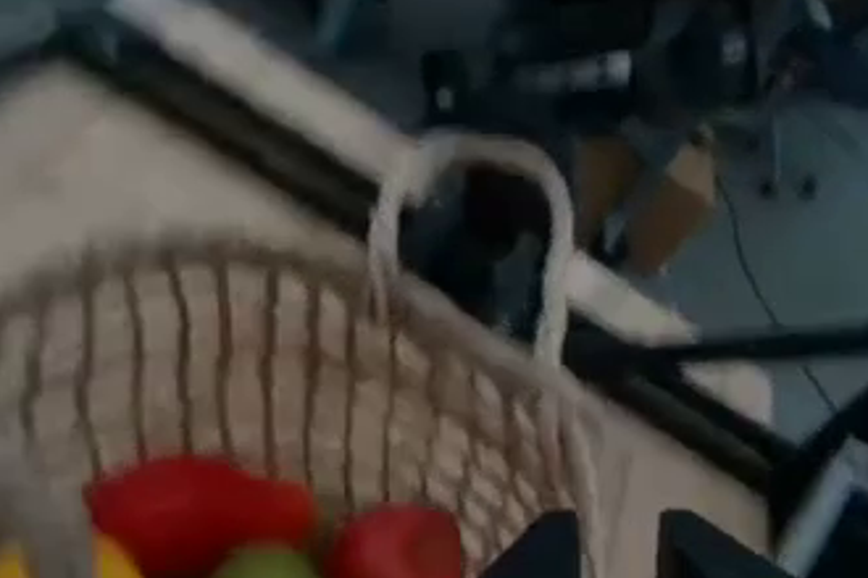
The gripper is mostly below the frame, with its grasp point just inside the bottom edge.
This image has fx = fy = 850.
Prompt: fingertips to the basket handle seen at (x=448, y=148), forward component along the gripper's pointing direction only in centimetres? A rough figure will do. Leave out the unit.
Response: 40

Prompt: Measure the sideways offset of the basket handle seen at (x=448, y=148) from the jaws. Use centimetres. A rough figure will do.
Response: 7 left

Prompt: How far should the fingers shift up or down, in the wrist frame, to be in line with the basket handle seen at (x=448, y=148) in centimetres? A rough figure will do.
Response: 3 up

